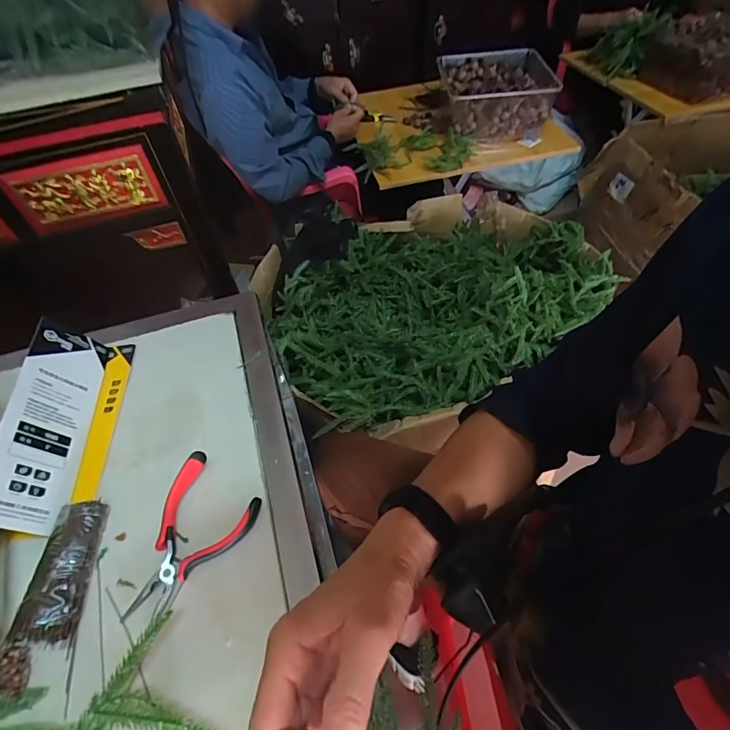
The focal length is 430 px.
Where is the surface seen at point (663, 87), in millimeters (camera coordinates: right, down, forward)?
(844, -785, 1224)

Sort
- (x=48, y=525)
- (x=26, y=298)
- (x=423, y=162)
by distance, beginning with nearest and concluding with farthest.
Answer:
1. (x=48, y=525)
2. (x=26, y=298)
3. (x=423, y=162)

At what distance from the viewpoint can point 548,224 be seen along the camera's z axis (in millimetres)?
1012

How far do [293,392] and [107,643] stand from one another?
0.465 m

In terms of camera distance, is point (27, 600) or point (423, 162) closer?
point (27, 600)

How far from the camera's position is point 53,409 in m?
0.432

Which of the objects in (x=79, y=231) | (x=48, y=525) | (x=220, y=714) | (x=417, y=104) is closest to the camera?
(x=220, y=714)

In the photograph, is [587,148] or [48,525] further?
[587,148]

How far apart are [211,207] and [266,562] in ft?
3.691

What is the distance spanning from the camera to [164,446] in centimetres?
44.1

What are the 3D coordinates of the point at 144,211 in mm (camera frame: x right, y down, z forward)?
(-430, -300, 844)

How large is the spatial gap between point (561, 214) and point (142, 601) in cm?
192.2

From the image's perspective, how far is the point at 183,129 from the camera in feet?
3.184

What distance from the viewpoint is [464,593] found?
0.859ft

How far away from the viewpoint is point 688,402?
0.237 meters

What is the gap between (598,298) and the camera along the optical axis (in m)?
0.802

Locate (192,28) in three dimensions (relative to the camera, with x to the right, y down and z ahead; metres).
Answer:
(-0.364, -0.711, 0.916)

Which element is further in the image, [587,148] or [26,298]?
[587,148]

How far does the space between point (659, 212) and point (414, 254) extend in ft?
2.060

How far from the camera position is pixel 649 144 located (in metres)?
1.308

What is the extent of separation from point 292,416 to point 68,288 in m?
0.663

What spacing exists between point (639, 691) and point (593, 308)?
0.676m

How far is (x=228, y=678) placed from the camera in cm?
31.6
